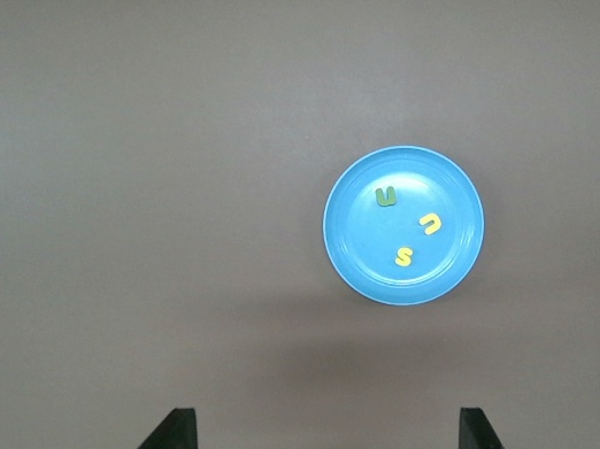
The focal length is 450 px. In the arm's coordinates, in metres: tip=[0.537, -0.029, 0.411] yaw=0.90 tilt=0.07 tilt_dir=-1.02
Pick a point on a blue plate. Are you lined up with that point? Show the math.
Blue plate: pixel (354, 256)
Spot straight below the gripper: (357, 248)
Gap right in the image ≈ -0.003 m
Gap up in the image ≈ -0.010 m
Image right, in the arm's axes = (cos(yaw), sin(yaw)) = (cos(0.90), sin(0.90)) = (0.622, 0.783)
Image up, in the arm's axes = (-sin(yaw), cos(yaw)) = (-0.783, 0.622)
Move = gap right * image right + gap up * image up = -0.003 * (0.622, 0.783) + (-0.010) * (-0.783, 0.622) = (0.006, -0.009) m
Target = tip + move = (0.537, -0.029) + (0.006, -0.009) = (0.543, -0.038) m
Distance to move = sqrt(0.006^2 + (-0.009)^2) = 0.011 m
Lined up (within 0.02 m)? 0.011 < 0.02, so yes
